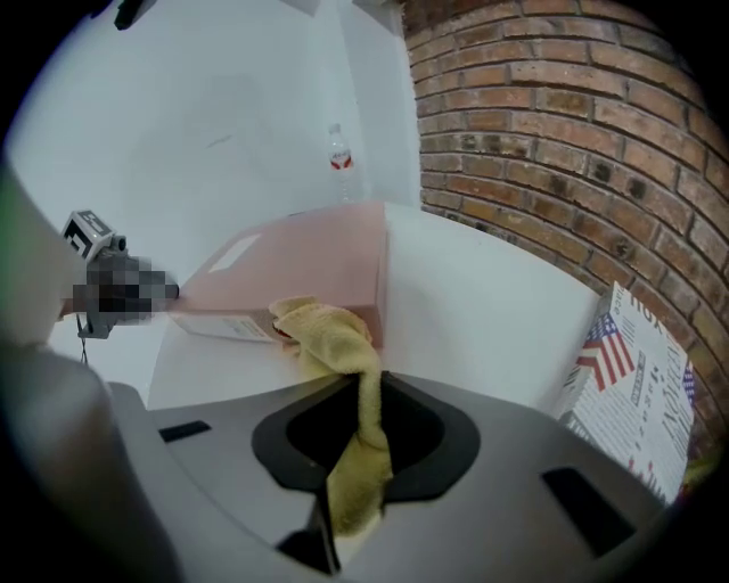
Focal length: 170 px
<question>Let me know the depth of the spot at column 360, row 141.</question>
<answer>I'd estimate 40.0 centimetres.</answer>
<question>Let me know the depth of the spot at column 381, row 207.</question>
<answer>I'd estimate 23.8 centimetres.</answer>
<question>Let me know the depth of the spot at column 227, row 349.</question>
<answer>I'd estimate 16.5 centimetres.</answer>
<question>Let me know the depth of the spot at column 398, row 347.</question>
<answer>I'd estimate 14.7 centimetres.</answer>
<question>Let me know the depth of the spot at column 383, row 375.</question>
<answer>I'd estimate 9.9 centimetres.</answer>
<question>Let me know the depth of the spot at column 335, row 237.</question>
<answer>I'd estimate 18.5 centimetres.</answer>
